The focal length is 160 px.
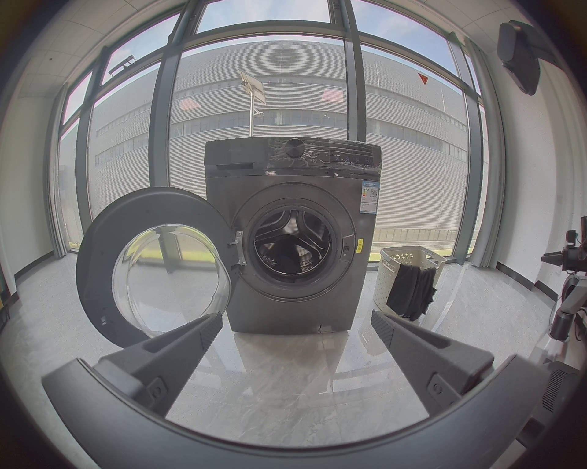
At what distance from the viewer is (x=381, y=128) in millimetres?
969

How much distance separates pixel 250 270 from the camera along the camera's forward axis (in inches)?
23.02

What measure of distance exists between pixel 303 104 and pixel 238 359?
60.68 inches

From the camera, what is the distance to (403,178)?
1.11 m

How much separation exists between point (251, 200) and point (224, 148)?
0.19 m

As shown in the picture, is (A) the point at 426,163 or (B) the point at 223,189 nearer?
(B) the point at 223,189

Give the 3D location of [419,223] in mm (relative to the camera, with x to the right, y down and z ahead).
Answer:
(1196, -105, 1251)

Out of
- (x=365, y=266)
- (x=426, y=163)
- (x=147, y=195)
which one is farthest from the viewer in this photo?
(x=426, y=163)

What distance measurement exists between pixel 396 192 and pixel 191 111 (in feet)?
5.79

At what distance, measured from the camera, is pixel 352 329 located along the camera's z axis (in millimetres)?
731

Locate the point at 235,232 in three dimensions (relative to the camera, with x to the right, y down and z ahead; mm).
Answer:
(-198, -5, 535)

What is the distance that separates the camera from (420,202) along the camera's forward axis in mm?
1185

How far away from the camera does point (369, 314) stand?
817 millimetres

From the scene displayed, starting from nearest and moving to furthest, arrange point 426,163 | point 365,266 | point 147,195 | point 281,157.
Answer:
1. point 147,195
2. point 281,157
3. point 365,266
4. point 426,163

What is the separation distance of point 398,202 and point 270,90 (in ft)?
4.38

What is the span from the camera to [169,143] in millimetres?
969

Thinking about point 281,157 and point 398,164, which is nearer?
point 281,157

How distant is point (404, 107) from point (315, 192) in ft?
4.15

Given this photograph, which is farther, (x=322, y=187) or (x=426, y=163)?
(x=426, y=163)

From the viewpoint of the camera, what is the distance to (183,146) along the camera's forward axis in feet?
3.24

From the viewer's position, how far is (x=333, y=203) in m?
0.51

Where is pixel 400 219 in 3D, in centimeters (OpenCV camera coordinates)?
(94.2, -13.3, 122.9)

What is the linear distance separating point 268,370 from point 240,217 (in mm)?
623
